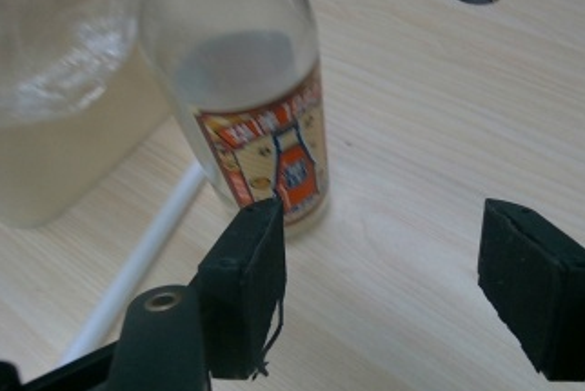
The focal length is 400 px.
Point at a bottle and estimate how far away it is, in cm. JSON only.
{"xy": [229, 46], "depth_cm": 13.4}
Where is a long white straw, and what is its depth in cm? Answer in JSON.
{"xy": [115, 300], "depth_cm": 20.7}
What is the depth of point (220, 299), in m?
0.070
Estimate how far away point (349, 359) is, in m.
0.196
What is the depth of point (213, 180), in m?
0.191
